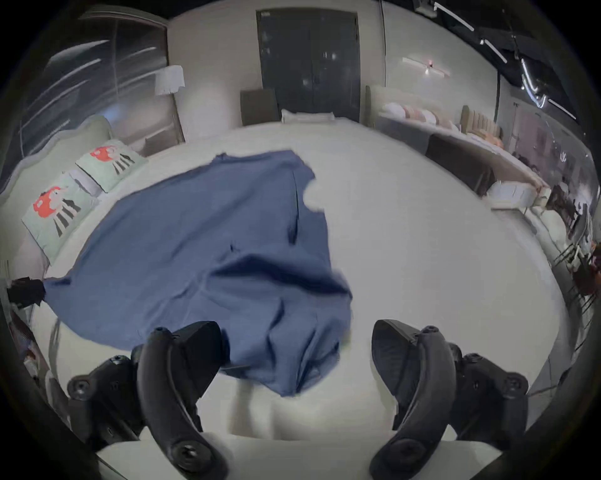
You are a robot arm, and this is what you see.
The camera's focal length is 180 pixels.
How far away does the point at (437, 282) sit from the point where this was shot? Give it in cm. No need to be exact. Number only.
15
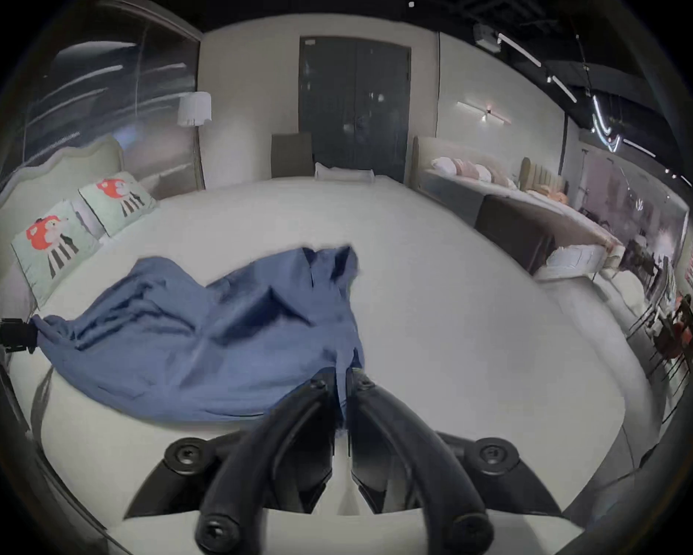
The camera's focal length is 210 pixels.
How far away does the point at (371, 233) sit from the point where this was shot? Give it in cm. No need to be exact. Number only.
46
